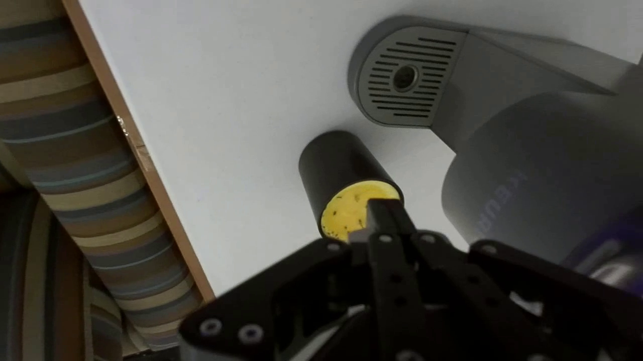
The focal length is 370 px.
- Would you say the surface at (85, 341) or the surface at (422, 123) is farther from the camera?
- The farther one is the surface at (85, 341).
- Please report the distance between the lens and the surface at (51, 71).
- 359 millimetres, roughly.
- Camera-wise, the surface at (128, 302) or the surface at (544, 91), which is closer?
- The surface at (544, 91), by the look of it.
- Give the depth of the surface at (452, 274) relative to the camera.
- I'd say 100 millimetres.
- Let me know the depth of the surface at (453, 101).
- It's about 381 millimetres away.
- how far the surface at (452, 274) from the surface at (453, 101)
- The distance is about 318 millimetres.
